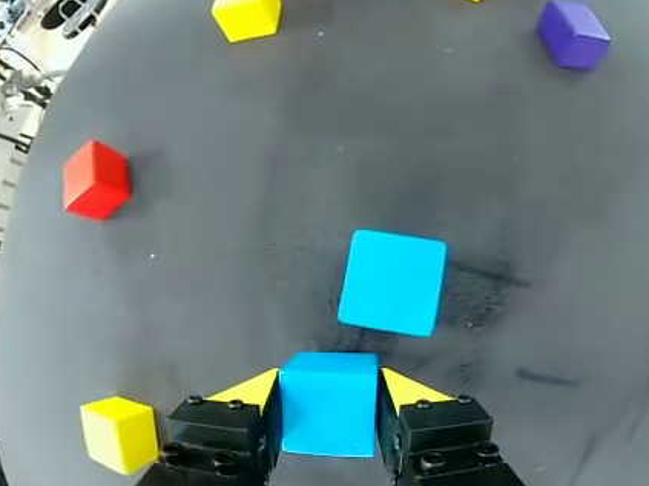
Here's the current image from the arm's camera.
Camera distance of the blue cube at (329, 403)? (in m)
That's 0.089 m.
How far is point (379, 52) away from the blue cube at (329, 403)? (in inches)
approx 6.3 in
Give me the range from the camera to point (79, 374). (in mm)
151 mm or so.
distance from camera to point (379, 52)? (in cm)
14.6 cm.
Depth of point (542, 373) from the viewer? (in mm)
Point (542, 373) sits about 106 mm away.
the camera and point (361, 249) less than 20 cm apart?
Yes.
